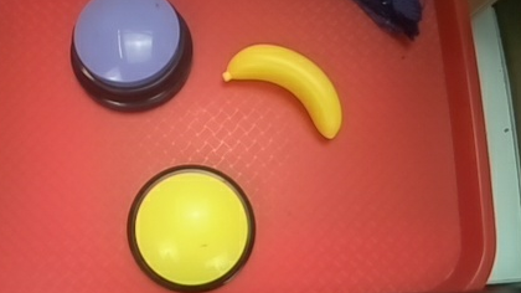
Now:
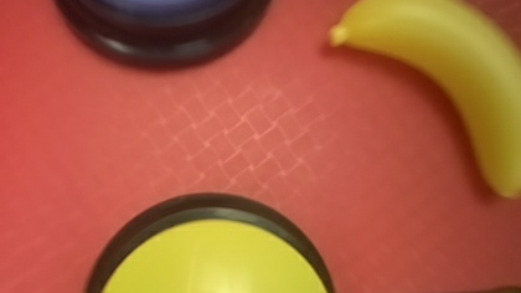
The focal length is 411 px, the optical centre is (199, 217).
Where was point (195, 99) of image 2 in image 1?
[163, 122]
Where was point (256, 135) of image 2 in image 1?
[197, 134]
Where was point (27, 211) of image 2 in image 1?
[88, 195]
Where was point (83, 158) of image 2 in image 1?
[111, 162]
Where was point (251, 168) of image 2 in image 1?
[197, 150]
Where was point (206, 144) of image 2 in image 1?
[172, 143]
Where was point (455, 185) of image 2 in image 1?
[307, 138]
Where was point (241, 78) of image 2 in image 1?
[184, 106]
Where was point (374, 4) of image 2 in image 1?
[242, 56]
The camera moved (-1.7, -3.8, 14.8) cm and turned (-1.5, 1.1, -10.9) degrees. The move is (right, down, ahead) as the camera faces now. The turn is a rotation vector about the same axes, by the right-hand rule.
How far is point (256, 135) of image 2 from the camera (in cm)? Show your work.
Match in image 1: (197, 134)
Lens distortion: small
Corrected for the turn = (197, 134) rotated by (1.5, -1.1, 10.9) degrees = (206, 123)
Shift in x = 206 - 256 = -50 px
Pixels from centre = 206 - 199 = 7 px
Depth = (focal length * move right - pixels from centre * move ahead) / shift = (411 * (-1.7) - 7 * 14.8) / (-50) = (-698.7 - 103.6) / (-50) = -802.3 / (-50) = 16.0 cm
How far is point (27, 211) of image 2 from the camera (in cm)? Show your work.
Match in image 1: (88, 195)
Lens distortion: small
Corrected for the turn = (88, 195) rotated by (1.5, -1.1, 10.9) degrees = (87, 163)
Shift in x = 87 - 27 = 60 px
Pixels from centre = 87 - 199 = -112 px
Depth = (focal length * move right - pixels from centre * move ahead) / shift = (411 * (-1.7) - (-112) * 14.8) / 60 = (-698.7 - (-1657.6)) / 60 = 958.9 / 60 = 16.0 cm
